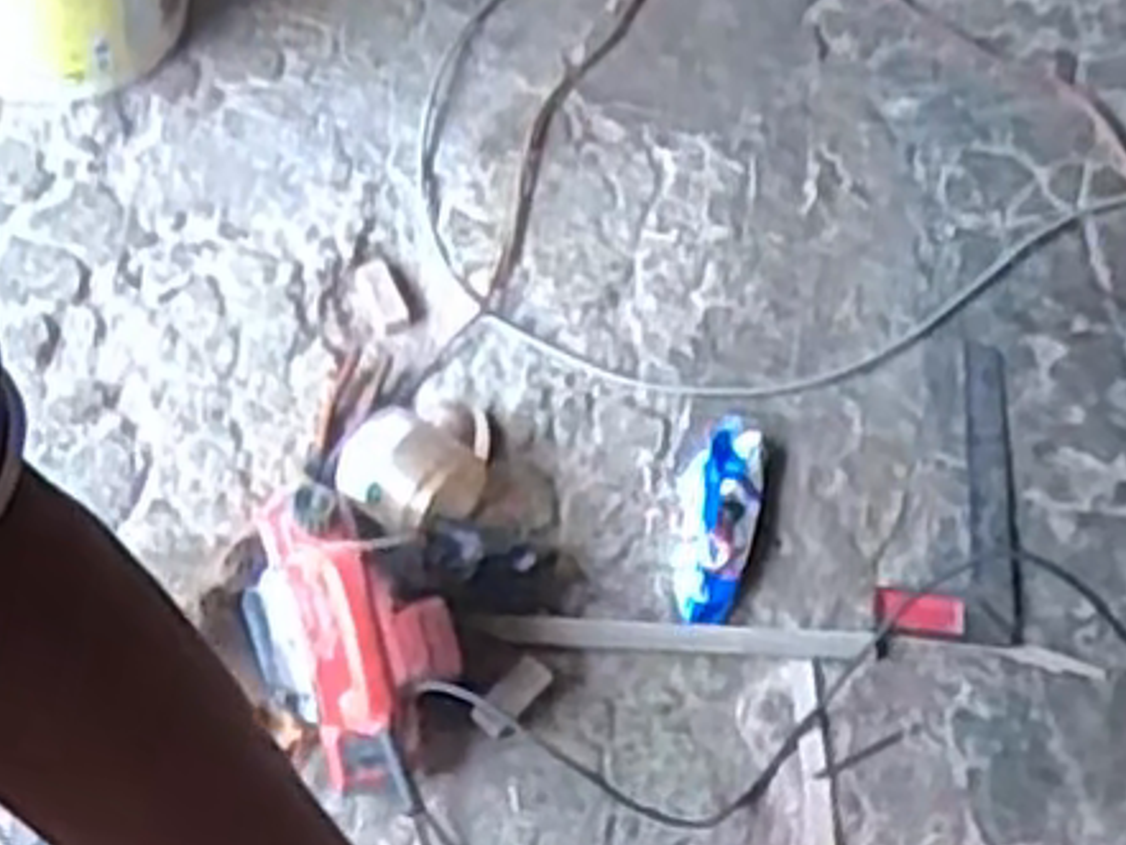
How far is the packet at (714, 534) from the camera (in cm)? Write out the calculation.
Opposite edges: (727, 417), (710, 626)
Real span ≈ 18.5 cm
Apparent span = √((727 - 710)² + (626 - 417)²) = 210 px
Focal length ≈ 1670 px
Depth = focal length × real span / apparent span = 1670 × 18.5 / 210 = 147.1 cm
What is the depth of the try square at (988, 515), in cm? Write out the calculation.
Opposite edges: (969, 343), (946, 641)
Real span ≈ 26.7 cm
Apparent span = √((969 - 946)² + (641 - 343)²) = 299 px
Depth = focal length × real span / apparent span = 1670 × 26.7 / 299 = 149.1 cm
